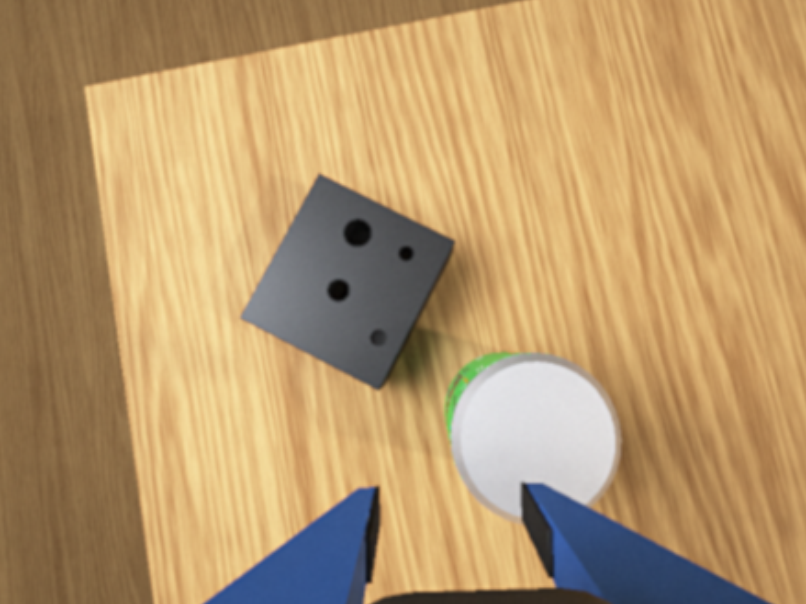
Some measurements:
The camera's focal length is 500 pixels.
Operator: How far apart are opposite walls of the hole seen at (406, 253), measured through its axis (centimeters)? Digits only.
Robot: 0.9
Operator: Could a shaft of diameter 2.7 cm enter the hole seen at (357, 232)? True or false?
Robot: False.
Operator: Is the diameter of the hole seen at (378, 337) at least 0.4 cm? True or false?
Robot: True.
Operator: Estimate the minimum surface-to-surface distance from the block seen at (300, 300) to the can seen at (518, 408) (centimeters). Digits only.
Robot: 3.7
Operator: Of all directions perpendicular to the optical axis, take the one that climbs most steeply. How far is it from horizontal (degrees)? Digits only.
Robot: 6
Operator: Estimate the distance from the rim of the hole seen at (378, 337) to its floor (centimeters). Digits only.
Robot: 0.8
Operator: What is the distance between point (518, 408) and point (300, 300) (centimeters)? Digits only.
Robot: 14.2
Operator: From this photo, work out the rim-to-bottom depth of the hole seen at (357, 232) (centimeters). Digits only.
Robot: 3.0
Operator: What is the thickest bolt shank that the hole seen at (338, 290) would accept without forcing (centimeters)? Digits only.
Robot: 1.3
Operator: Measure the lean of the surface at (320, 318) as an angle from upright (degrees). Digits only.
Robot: 90
